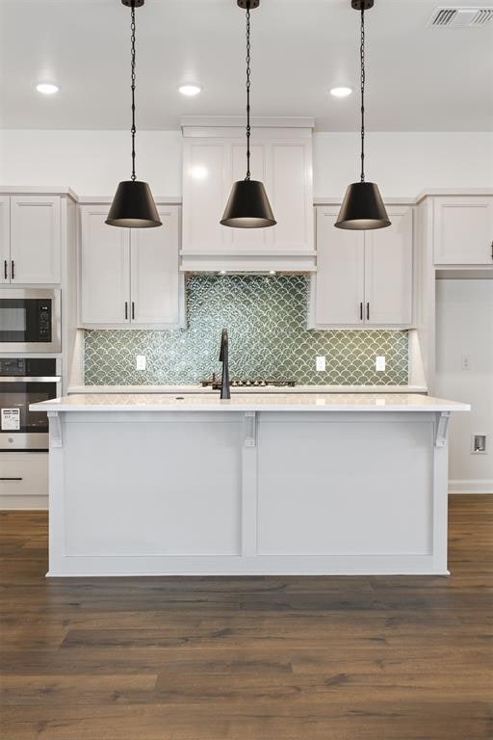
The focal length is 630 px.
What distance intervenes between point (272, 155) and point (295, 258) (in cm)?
84

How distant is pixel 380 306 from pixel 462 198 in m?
1.03

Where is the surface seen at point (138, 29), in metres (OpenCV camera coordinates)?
(-0.62, -1.96, 3.64)

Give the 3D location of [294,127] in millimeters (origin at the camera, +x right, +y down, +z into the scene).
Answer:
(377, -1916, 5012)

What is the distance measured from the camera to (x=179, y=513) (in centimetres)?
333

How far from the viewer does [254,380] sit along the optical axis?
17.7 ft

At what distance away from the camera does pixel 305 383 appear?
5.42 meters

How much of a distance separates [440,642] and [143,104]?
408 centimetres

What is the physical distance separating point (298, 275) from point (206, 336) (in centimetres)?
94

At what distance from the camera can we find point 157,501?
3326mm

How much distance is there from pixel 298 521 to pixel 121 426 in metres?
1.05

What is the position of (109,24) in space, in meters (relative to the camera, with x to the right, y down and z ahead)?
(-0.78, -1.96, 3.59)

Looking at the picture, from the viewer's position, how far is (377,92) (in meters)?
4.52

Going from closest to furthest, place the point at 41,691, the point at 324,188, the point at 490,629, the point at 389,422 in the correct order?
the point at 41,691
the point at 490,629
the point at 389,422
the point at 324,188

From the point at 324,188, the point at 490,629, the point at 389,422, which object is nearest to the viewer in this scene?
the point at 490,629

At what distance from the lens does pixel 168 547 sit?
333 cm

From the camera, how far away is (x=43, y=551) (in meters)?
3.81

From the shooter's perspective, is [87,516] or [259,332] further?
[259,332]

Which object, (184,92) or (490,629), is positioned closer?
(490,629)

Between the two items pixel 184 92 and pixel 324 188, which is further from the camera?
pixel 324 188

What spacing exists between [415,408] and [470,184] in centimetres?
308

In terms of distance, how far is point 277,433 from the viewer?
3324 millimetres

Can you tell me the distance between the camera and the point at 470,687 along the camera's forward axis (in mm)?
2229
